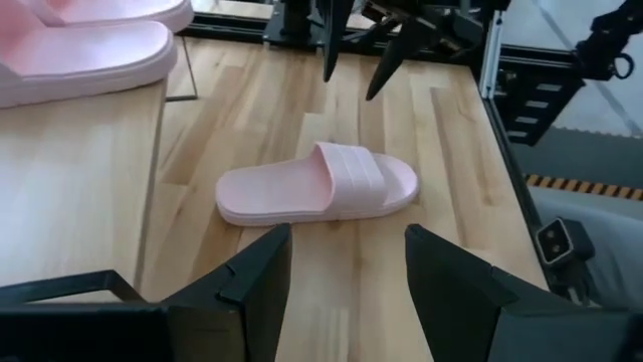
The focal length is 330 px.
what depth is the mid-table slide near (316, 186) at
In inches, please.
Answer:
Looks like 16.4 in.
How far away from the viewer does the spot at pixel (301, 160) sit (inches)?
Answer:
I'd say 17.5 in.
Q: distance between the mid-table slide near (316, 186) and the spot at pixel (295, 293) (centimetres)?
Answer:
Roughly 13.3 cm.
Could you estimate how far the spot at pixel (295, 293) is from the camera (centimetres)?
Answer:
Around 35.4 cm.
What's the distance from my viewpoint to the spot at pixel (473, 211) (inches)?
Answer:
I'd say 17.3 in.
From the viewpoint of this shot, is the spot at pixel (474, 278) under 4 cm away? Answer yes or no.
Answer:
no
